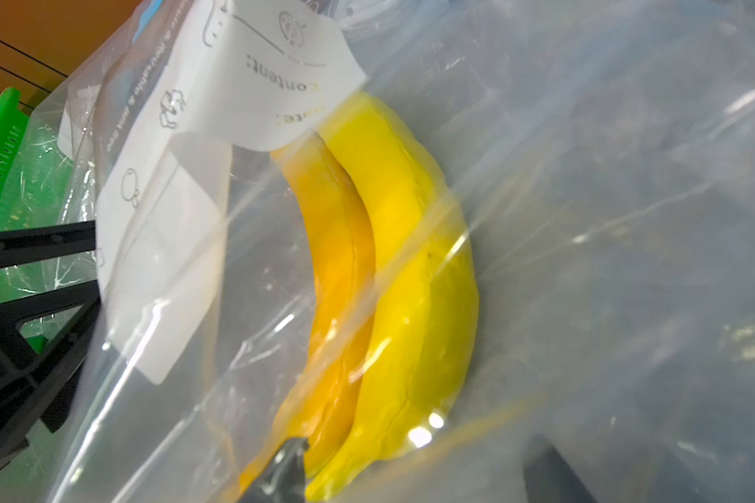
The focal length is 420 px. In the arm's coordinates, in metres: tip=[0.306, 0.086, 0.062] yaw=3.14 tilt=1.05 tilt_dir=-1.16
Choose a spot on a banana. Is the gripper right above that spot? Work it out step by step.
Banana: at (392, 401)
Going straight down, the gripper lands at: (516, 456)
Error right in the image ≈ -0.023 m
Error up in the image ≈ 0.014 m
Image right, in the arm's axes = (cos(yaw), sin(yaw)) = (cos(3.14), sin(3.14)) = (-1.000, 0.002)
Image up, in the arm's axes = (-sin(yaw), cos(yaw)) = (-0.002, -1.000)
Move = error right · image right + error up · image up = -0.023 · (-1.000, 0.002) + 0.014 · (-0.002, -1.000) = (0.023, -0.014) m
Target = tip + move = (0.306, 0.086) + (0.023, -0.014) = (0.329, 0.072) m
Length of the move = √(0.023² + (-0.014)²) = 0.027 m
Lined up (within 0.02 m)? 0.027 ≥ 0.02, so no
